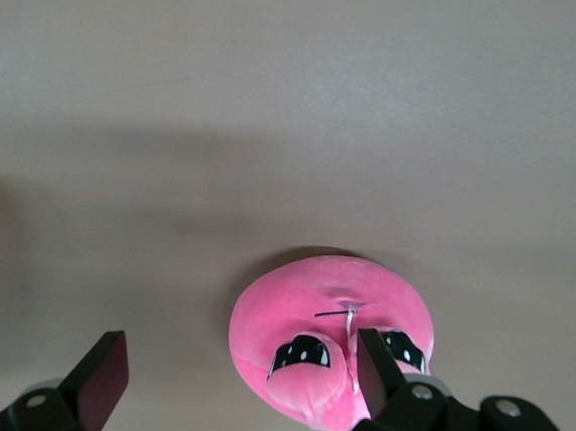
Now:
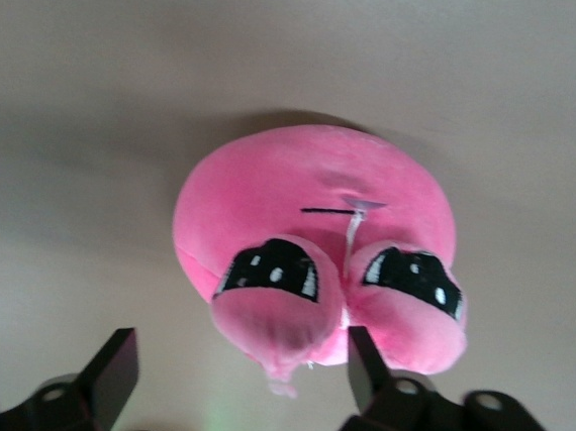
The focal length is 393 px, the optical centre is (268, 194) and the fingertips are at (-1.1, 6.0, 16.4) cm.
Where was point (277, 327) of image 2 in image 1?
[308, 386]
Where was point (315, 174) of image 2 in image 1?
[320, 290]
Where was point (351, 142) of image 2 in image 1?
[341, 265]
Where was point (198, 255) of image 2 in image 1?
[251, 358]
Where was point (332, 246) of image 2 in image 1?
[337, 335]
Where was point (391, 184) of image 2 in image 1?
[372, 289]
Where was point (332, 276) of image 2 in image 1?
[338, 352]
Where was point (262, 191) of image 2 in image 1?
[287, 306]
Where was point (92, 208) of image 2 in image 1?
[162, 342]
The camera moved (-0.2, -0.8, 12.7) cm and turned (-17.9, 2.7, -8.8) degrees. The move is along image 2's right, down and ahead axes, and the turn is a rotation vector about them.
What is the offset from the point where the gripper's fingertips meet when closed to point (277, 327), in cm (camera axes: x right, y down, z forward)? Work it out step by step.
Match in image 1: (308, 386)
Lens distortion: small
Without the rotation = (308, 386) rotated by (17.9, -2.7, 8.8) degrees = (268, 252)
Shift in y = 252 - 327 = -75 px
Pixels from centre = 252 - 194 = 58 px
Depth = (focal length × move down - pixels from centre × move ahead) / shift = (393 × (-0.8) - 58 × 12.7) / (-75) = (-314.4 - 736.6) / (-75) = -1051 / (-75) = 14.0 cm
Right of the camera = (x - centre x) × depth / focal length = (277 - 268) × 14.0 / 393 = 0.3 cm
Down from the camera = (y - centre y) × depth / focal length = (327 - 194) × 14.0 / 393 = 4.7 cm
Offset = (right, down, depth) - fingertips = (0.3, 4.7, 14.0) - (-1.1, 6.0, 16.4) = (1.4, -1.3, -2.4) cm
Between the fingers? maybe
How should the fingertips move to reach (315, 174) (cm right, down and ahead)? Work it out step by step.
Match in image 1: (320, 290)
Lens distortion: small, but the parallax is too slight for a reliable depth
Depth by eye ≈ 21.3 cm
Right of the camera = (x - centre x) × depth / focal length = (315 - 268) × 21.3 / 393 = 2.5 cm
Down from the camera = (y - centre y) × depth / focal length = (174 - 194) × 21.3 / 393 = -1.1 cm
Offset = (right, down, depth) - fingertips = (2.5, -1.1, 21.3) - (-1.1, 6.0, 16.4) = (3.6, -7.1, 4.9) cm
Between the fingers? no
